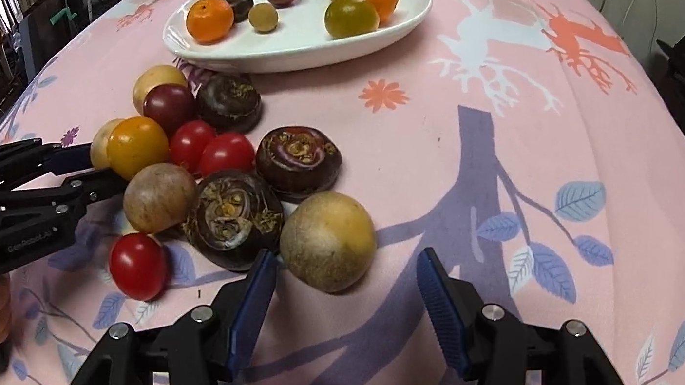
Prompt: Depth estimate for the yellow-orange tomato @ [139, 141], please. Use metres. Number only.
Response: 0.125

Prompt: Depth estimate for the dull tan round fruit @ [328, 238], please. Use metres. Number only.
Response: 0.111

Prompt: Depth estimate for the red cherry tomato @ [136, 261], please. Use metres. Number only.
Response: 0.106

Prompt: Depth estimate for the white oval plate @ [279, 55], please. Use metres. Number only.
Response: 0.169

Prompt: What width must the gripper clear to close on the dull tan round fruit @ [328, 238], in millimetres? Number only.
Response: 37

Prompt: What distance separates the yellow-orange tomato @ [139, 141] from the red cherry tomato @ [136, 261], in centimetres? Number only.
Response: 6.1

